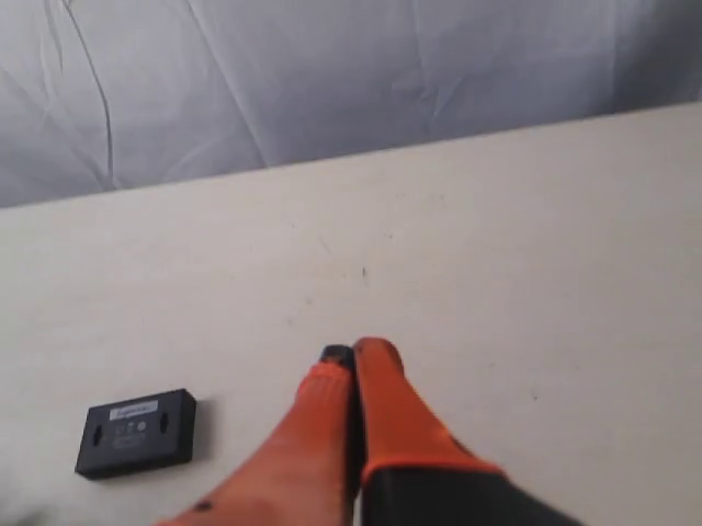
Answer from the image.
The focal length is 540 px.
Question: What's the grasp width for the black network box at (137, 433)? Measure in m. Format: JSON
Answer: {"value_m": 0.06}

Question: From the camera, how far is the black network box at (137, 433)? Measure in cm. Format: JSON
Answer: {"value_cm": 42}

